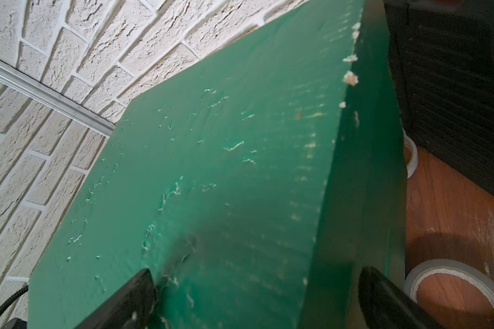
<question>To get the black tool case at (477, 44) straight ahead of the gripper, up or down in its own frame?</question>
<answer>up</answer>
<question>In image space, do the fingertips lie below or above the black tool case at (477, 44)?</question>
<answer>below</answer>
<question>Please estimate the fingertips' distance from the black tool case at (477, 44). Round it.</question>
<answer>around 22cm</answer>
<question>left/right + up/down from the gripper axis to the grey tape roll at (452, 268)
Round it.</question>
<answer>23cm right, 13cm down</answer>
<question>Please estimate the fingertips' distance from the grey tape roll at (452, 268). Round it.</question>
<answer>around 29cm</answer>
